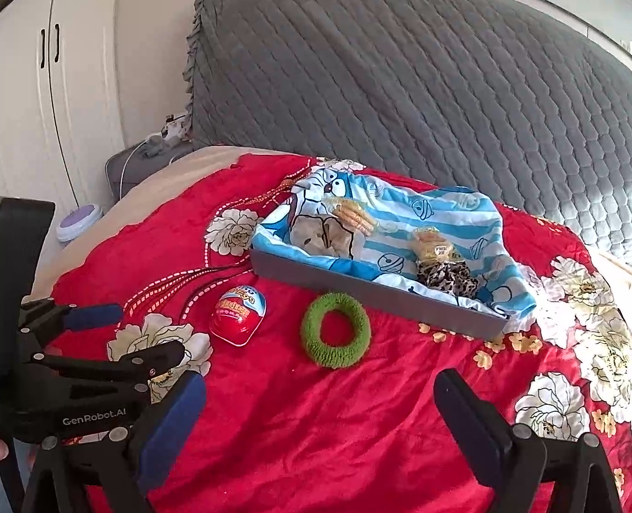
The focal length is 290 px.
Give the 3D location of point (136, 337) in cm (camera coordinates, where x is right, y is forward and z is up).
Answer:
(-19.3, 25.0, -8.1)

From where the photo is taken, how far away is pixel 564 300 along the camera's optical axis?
0.29 meters

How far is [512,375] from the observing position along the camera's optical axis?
213mm

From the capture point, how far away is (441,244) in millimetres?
306

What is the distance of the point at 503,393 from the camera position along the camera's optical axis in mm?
202

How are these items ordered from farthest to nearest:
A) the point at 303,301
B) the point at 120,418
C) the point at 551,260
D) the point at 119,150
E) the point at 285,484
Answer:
the point at 119,150
the point at 551,260
the point at 303,301
the point at 285,484
the point at 120,418

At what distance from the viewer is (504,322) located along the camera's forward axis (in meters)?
0.24

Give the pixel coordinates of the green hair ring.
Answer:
[334,330]

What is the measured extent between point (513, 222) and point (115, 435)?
58.7cm

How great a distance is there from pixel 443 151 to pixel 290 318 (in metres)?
0.54

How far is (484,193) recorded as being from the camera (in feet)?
1.92

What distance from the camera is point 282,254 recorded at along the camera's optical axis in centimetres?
30.4

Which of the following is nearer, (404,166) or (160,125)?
(404,166)

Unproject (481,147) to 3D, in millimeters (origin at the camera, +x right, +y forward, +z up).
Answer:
(378, 547, 265)

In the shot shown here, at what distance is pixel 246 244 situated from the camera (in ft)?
1.29

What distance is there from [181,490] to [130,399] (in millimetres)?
115

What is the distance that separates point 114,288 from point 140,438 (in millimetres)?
315

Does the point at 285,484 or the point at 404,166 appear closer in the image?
the point at 285,484
